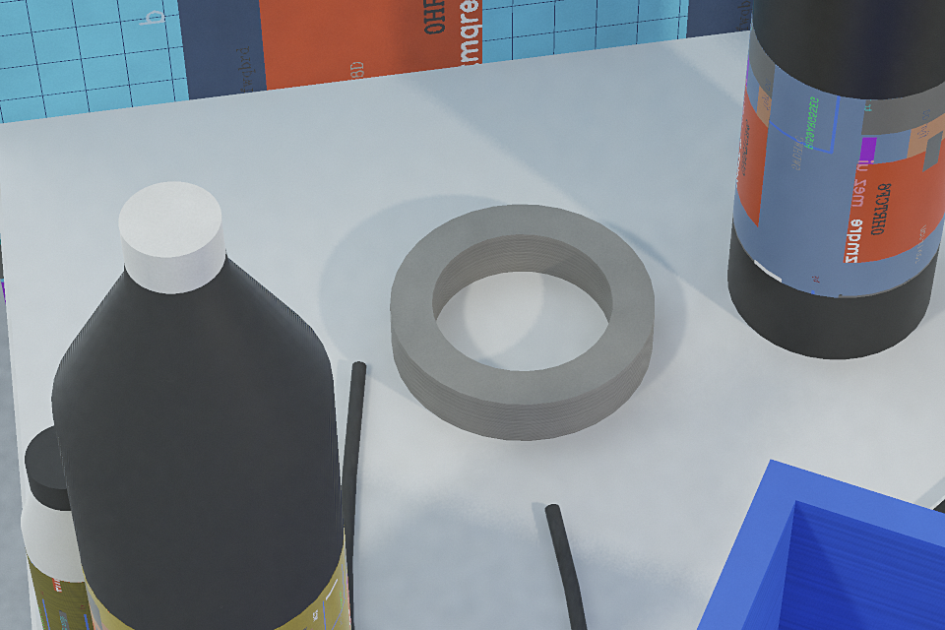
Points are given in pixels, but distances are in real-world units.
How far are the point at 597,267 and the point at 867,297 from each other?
11.6cm

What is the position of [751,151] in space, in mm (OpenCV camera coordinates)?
(113, -66, 1118)

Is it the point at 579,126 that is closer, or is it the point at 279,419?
the point at 279,419

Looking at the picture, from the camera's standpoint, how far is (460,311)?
1.192m

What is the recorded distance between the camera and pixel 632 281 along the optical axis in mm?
1171

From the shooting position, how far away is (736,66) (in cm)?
128.9

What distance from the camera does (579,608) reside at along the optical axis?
1.084 meters

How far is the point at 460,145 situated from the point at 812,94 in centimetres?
23.7

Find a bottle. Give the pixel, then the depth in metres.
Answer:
[200, 439], 0.830 metres

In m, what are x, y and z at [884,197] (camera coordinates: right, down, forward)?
(0.163, -0.047, 1.098)

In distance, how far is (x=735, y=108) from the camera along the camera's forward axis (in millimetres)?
1271

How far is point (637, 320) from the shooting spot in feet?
3.794

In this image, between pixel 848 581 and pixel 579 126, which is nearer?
pixel 848 581

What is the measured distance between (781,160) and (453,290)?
17.0 centimetres

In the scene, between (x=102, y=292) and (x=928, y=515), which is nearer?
(x=928, y=515)

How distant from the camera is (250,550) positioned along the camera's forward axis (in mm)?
862

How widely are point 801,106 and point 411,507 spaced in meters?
0.226

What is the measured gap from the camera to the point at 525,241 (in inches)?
46.92
